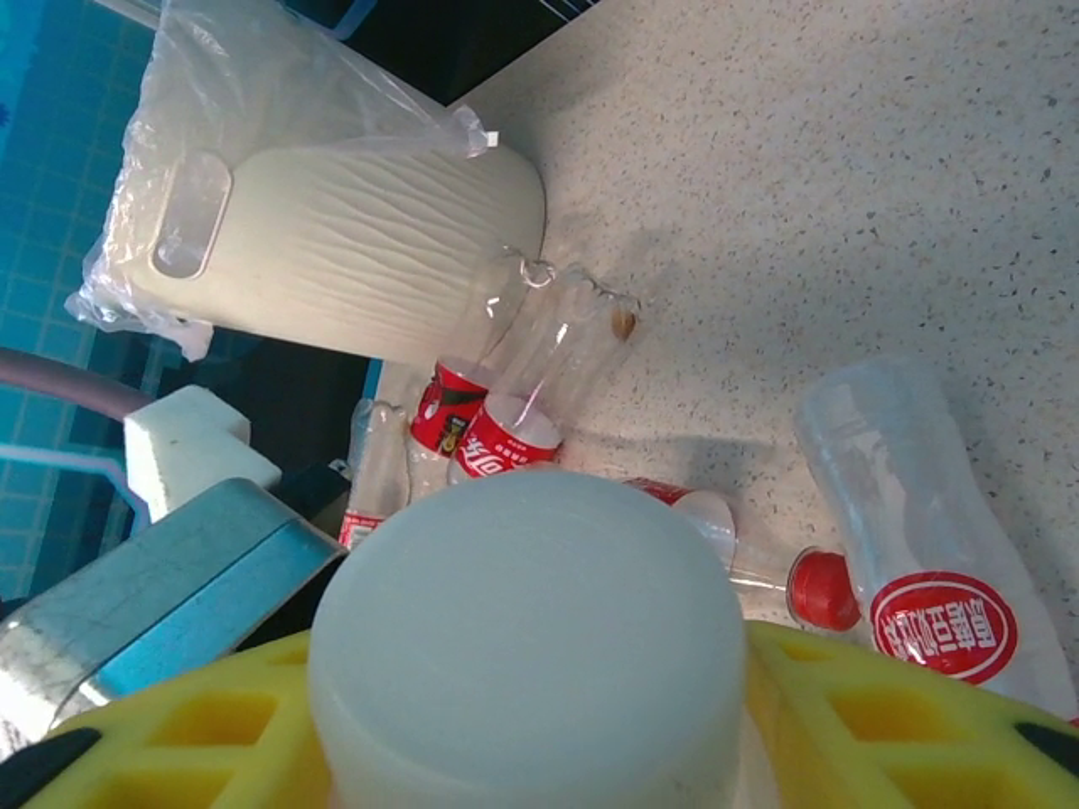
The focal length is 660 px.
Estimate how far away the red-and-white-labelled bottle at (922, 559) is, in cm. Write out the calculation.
True size ≈ 5.1 cm
Edges: (855, 592), (996, 524)
Size in pixels = √((996 − 855)² + (592 − 524)²) = 157 px
Depth = focal length × true size ÷ size in pixels = 660 × 5.1 ÷ 157 = 21.4 cm
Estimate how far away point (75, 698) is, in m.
0.088
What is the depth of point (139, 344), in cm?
72.8
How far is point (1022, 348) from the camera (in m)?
0.257
